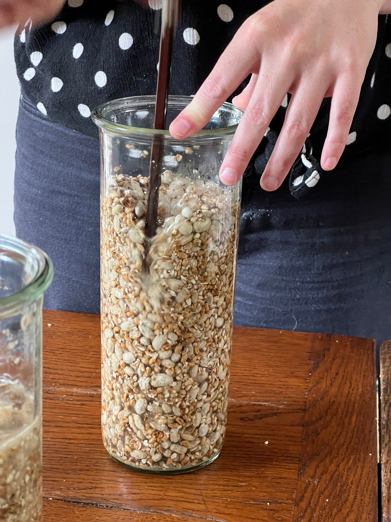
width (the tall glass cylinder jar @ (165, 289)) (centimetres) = 8
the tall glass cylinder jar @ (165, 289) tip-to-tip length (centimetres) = 22
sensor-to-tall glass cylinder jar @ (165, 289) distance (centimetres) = 57
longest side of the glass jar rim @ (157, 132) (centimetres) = 9
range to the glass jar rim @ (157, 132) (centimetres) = 55
